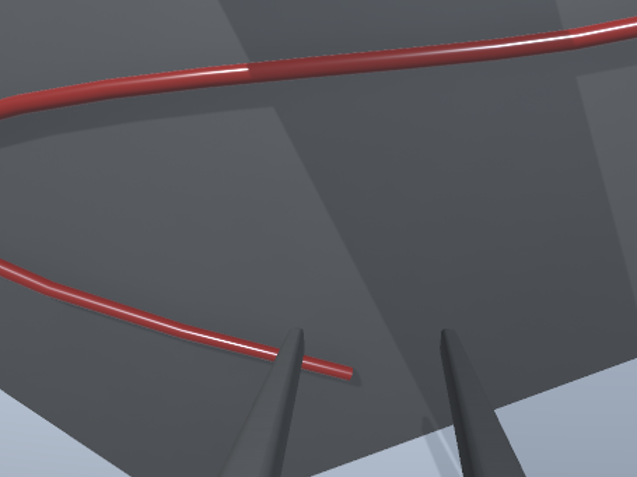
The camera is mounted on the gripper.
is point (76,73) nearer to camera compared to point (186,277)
Yes.
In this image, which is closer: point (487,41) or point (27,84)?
Point (487,41).
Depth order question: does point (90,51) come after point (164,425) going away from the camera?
No.
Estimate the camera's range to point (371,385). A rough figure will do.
About 23 cm.
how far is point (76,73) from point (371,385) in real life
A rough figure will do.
About 18 cm.
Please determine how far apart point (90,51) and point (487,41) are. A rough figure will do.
About 13 cm.
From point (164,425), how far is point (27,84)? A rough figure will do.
About 18 cm.
